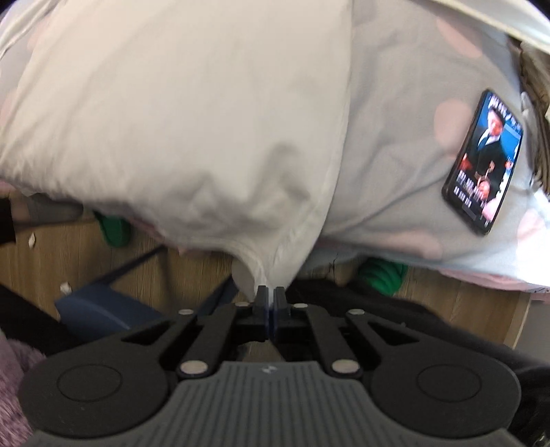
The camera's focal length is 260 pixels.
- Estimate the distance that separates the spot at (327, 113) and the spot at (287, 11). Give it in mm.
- I'd say 122 millimeters.
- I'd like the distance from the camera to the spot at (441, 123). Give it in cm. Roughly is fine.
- 19 centimeters, roughly.
